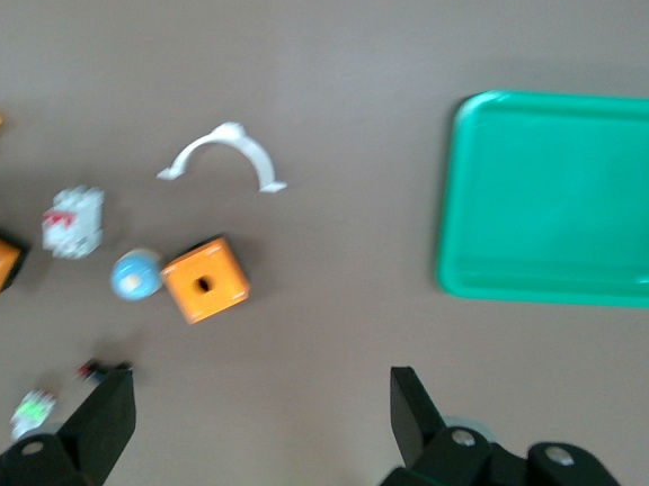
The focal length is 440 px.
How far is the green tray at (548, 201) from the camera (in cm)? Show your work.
True span ~ 26.6 cm
Edge pixels: (542, 300), (553, 95)
Span in the image = sqrt((553 - 542)**2 + (300 - 95)**2) = 205 px
Distance = focal length * true span / span in the image = 440 * 26.6 / 205 = 57.1 cm
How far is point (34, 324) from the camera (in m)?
0.61
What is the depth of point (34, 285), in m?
0.60
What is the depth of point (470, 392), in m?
0.63
